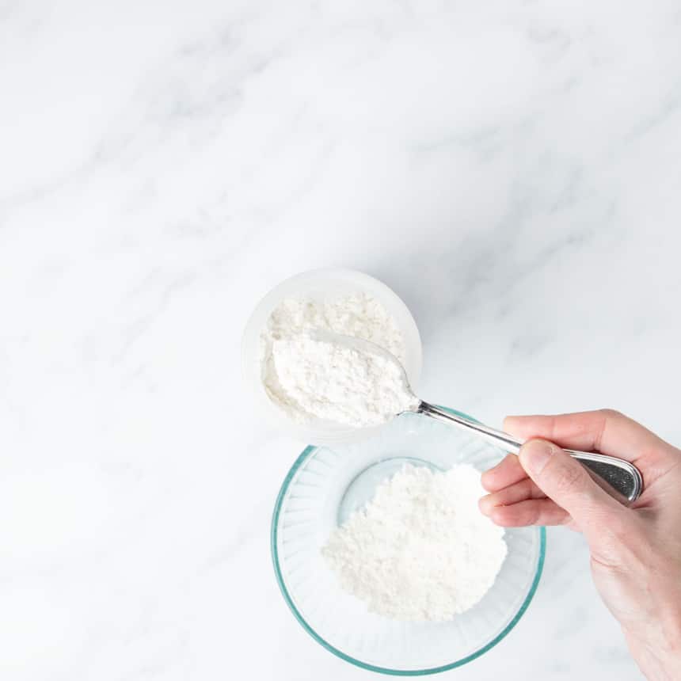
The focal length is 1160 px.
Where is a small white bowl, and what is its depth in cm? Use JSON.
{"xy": [321, 294], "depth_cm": 66.2}
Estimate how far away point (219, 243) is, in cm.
69.9
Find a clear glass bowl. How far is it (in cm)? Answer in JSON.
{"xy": [348, 492], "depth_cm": 71.6}
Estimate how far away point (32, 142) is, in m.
0.706
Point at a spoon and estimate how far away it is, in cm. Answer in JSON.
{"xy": [595, 463], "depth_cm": 61.5}
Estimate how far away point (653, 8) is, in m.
0.709
